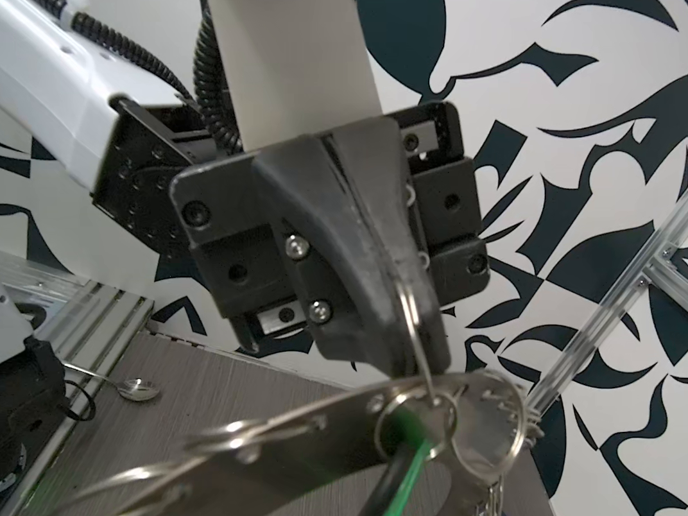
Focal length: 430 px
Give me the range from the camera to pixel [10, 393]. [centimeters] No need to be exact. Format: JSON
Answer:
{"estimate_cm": 39}
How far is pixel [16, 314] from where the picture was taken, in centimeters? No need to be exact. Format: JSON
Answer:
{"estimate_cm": 40}
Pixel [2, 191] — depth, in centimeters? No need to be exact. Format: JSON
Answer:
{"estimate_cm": 69}
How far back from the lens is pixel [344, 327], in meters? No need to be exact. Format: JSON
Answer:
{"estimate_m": 0.14}
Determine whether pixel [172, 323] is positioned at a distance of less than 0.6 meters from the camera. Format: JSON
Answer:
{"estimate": false}
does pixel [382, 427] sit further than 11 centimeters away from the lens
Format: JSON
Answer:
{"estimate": false}
